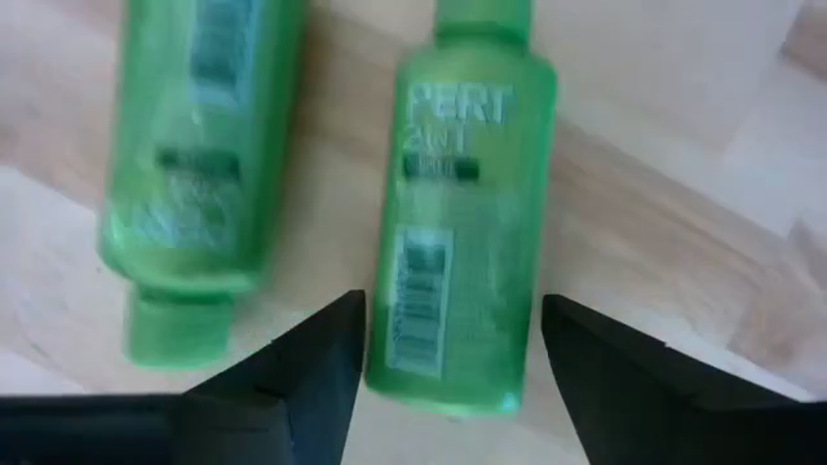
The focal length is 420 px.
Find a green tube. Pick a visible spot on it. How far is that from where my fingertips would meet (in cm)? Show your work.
Where the fingertips would meet: at (456, 309), depth ≈ 11.0 cm
Green tube: at (474, 84), depth ≈ 8.8 cm
Forward = object depth - fingertip depth = 8.8 - 11.0 = -2.2 cm
Right of the fingertips ≈ 0.2 cm
Down from the fingertips ≈ -5.1 cm
Straight-line distance = √(forward² + right² + down²) = √((-2.2)² + 0.2² + (-5.1)²) = 5.6 cm
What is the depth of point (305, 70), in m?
0.115
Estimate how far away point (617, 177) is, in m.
0.113
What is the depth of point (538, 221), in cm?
9.2
